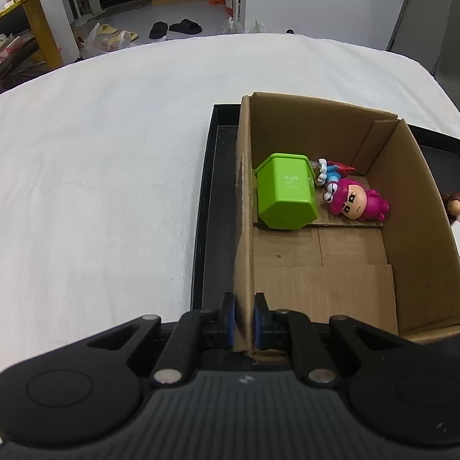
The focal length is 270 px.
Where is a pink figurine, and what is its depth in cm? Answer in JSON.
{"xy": [354, 202], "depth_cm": 23.0}
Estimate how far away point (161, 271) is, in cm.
24.5
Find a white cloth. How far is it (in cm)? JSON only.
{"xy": [89, 177], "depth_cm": 29.3}
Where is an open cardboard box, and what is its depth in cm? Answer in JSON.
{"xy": [421, 226], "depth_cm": 18.8}
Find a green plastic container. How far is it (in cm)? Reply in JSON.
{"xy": [285, 191], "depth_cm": 20.2}
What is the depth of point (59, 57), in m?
0.772
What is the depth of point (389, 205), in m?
0.234
